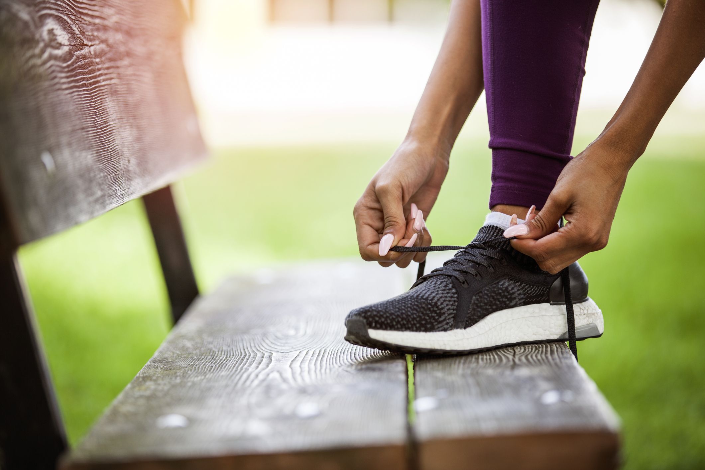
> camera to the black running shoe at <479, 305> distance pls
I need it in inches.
Depth: 35.0in.
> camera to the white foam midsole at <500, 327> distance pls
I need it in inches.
Depth: 34.8in.
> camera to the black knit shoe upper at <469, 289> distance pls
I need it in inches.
Depth: 35.3in.
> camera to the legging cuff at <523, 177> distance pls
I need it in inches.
Depth: 36.9in.
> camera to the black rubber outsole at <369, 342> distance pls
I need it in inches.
Depth: 33.5in.
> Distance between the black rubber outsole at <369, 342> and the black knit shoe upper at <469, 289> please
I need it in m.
roughly 0.125m
